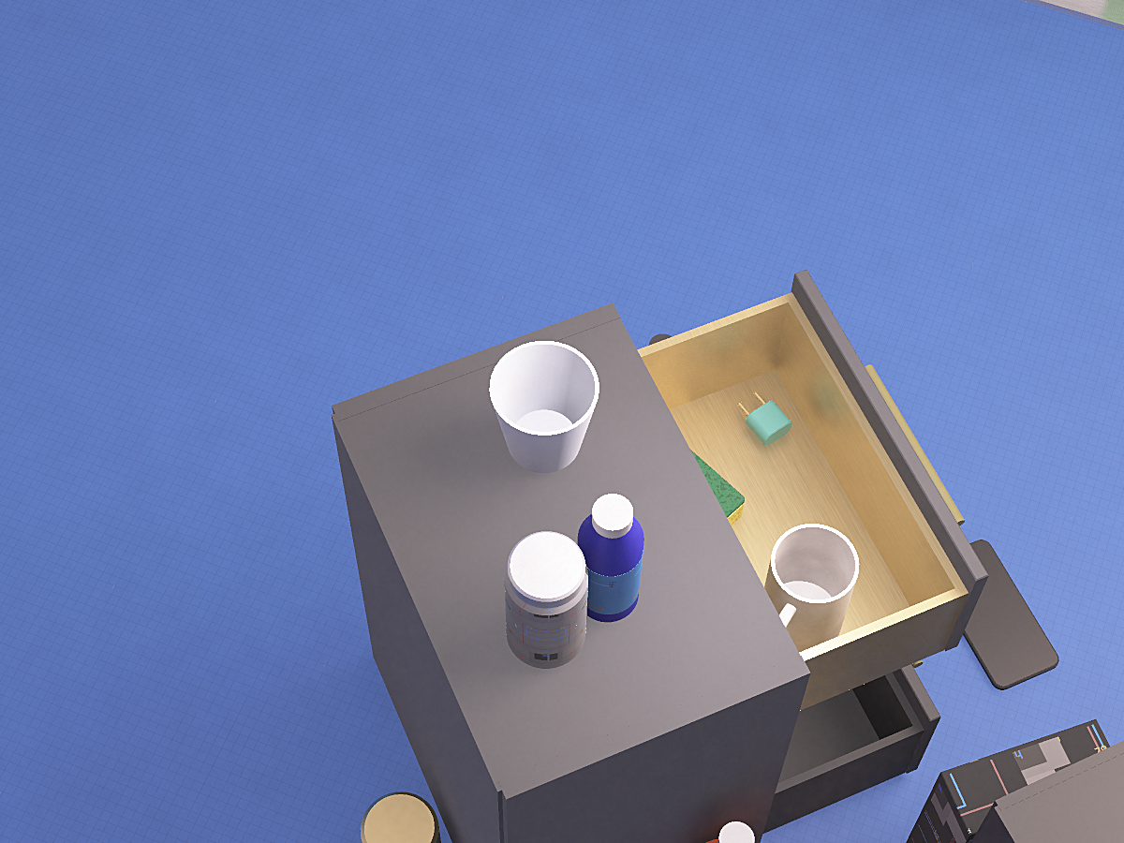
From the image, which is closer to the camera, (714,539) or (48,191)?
(714,539)

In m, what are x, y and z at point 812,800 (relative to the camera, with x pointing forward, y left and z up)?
(2.012, -0.244, -0.369)

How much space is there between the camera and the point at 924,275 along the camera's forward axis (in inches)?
94.01

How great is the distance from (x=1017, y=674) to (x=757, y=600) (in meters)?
0.61

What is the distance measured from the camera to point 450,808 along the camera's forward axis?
1.95 meters

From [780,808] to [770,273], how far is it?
0.68 m

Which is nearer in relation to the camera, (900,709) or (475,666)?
(475,666)

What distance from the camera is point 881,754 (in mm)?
1979

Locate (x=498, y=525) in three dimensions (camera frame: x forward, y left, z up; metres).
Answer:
(1.656, 0.051, -0.084)

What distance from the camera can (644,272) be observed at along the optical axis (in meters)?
2.39

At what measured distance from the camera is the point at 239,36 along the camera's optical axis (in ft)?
8.38

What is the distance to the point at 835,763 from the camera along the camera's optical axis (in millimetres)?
1952

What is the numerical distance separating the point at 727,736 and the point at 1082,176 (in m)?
1.10

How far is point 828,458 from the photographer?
6.122ft

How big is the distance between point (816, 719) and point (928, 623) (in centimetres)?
41.7

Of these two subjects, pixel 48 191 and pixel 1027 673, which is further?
pixel 48 191

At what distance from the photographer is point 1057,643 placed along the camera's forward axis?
2.16 meters
